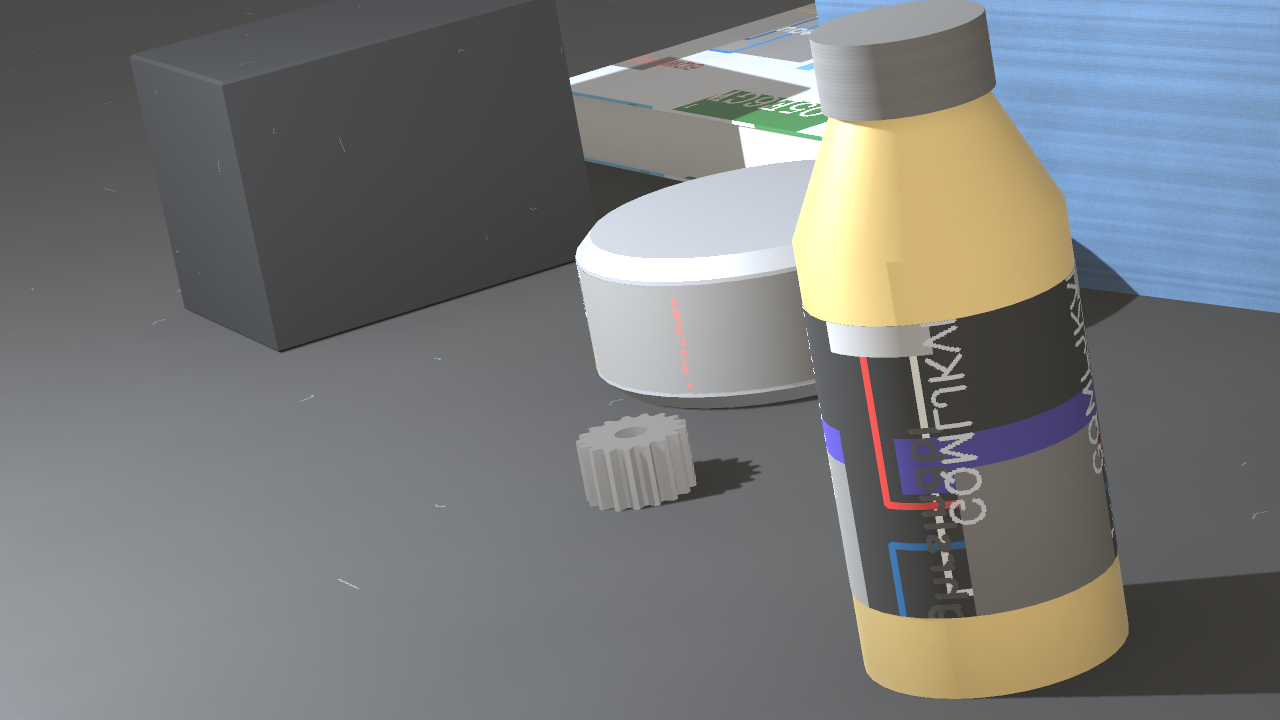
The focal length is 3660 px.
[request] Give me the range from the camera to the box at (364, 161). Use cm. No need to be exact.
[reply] roughly 92 cm
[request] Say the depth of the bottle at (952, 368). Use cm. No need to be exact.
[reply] roughly 61 cm
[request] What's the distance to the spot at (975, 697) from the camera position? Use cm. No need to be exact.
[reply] roughly 63 cm
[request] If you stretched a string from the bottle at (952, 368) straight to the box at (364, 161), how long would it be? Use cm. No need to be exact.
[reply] roughly 34 cm
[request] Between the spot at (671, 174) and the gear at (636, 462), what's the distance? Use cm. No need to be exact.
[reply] roughly 28 cm
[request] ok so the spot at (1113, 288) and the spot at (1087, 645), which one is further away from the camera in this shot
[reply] the spot at (1113, 288)
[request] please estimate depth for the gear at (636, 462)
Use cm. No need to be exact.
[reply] roughly 75 cm
